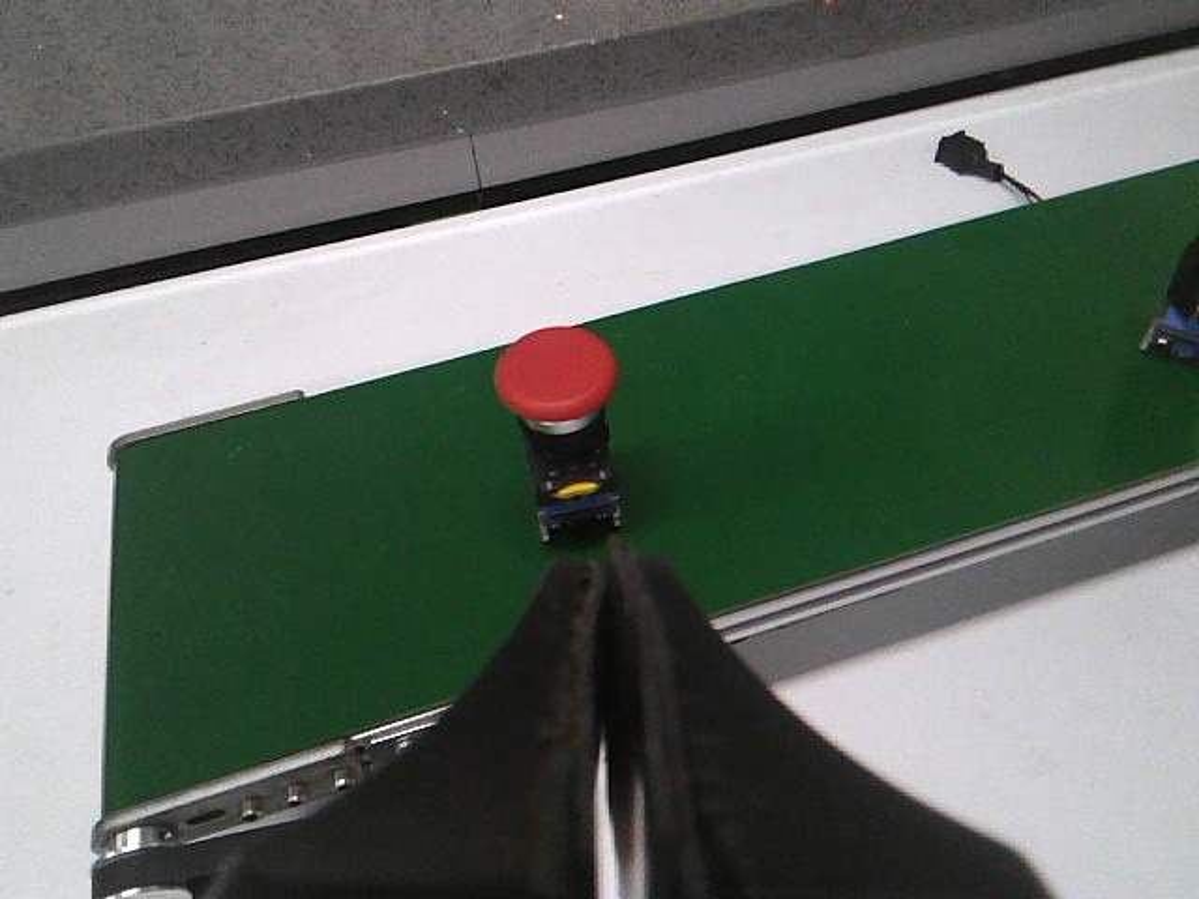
Grasp planning: width of the red button near column 555, row 375? Tell me briefly. -> 0.037 m wide.
What is the depth value of the small black plug near column 963, row 154? Tell me briefly. -> Maybe 0.548 m.
How far does the camera sit from the red button near column 555, row 375? Tell me briefly. -> Roughly 0.278 m.
